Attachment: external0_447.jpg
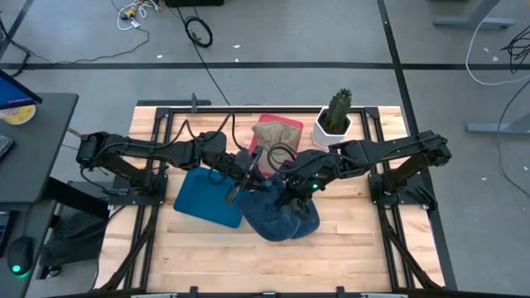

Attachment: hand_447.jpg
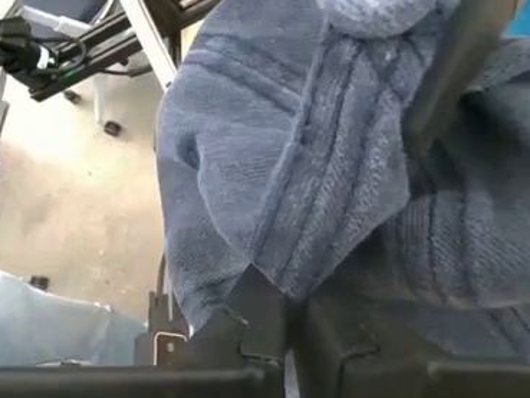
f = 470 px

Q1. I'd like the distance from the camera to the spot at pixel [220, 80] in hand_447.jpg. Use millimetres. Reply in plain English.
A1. Maybe 104 millimetres.

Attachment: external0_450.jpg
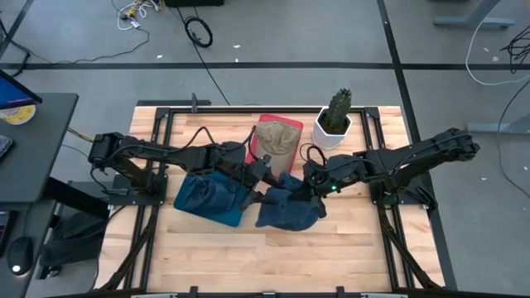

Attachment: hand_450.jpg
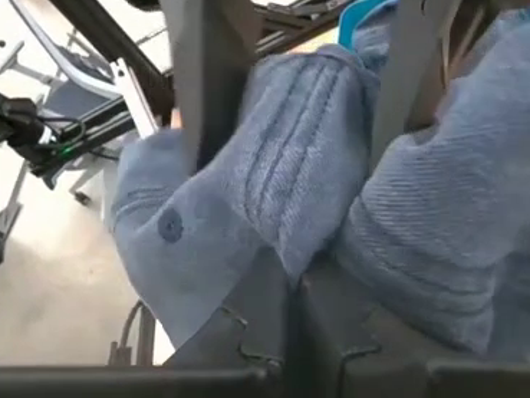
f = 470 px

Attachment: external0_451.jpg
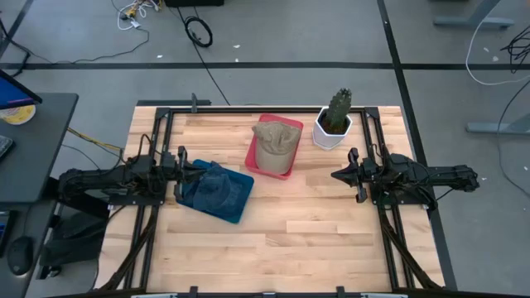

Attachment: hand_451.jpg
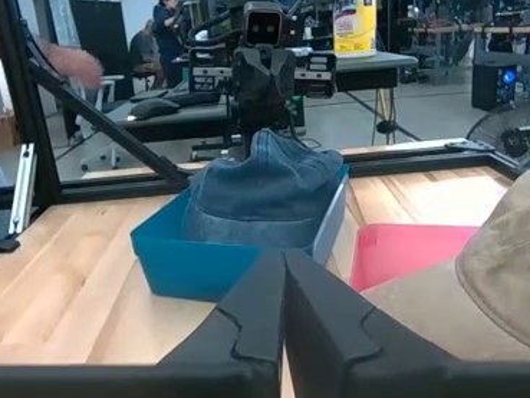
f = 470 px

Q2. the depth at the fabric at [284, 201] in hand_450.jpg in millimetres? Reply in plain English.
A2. I'd say 100 millimetres.

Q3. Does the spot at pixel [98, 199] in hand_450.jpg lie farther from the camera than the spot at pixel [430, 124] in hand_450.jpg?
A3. Yes.

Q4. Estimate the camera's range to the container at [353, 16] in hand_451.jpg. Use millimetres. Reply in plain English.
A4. About 1152 millimetres.

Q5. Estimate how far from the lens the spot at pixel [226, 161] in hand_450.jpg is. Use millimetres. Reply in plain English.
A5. Roughly 109 millimetres.

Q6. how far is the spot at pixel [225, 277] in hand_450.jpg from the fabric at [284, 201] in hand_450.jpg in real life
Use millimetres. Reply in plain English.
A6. About 29 millimetres apart.

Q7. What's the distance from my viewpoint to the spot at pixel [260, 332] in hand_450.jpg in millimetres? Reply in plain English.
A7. Close to 66 millimetres.

